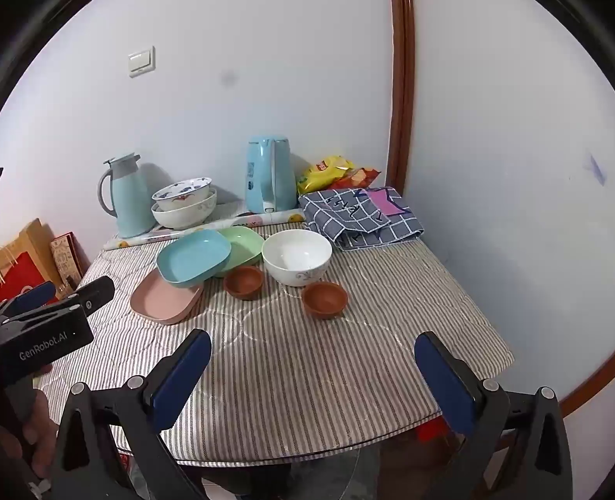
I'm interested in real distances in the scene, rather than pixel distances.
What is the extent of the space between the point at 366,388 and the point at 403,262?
0.963 ft

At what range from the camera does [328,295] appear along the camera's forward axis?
384mm

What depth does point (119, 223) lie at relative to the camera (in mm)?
546

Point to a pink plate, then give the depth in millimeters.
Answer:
(165, 299), 383 millimeters

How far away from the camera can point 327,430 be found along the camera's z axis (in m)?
0.221

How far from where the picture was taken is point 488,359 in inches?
10.77

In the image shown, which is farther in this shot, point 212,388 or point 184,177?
point 184,177

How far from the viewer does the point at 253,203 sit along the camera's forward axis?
2.055 feet

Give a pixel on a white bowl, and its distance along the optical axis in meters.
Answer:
[296, 256], 0.460 meters

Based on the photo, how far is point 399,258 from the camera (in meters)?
0.492

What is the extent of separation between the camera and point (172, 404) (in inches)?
2.52

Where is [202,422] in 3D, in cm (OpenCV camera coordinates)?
(-13.3, 21.1, 21.8)

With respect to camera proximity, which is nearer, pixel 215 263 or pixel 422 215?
pixel 215 263

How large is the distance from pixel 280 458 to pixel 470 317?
38.1 cm

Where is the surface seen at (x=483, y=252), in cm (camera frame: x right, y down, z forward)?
(42.1, 0.0, 46.2)

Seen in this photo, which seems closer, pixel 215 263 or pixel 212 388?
pixel 212 388

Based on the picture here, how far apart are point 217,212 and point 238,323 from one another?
42.6cm

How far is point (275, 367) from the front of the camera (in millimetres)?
293

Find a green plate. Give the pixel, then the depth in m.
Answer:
(242, 245), 0.526 m

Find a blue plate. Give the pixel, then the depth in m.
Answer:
(193, 256), 0.434 m

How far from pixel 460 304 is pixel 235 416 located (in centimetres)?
41.8
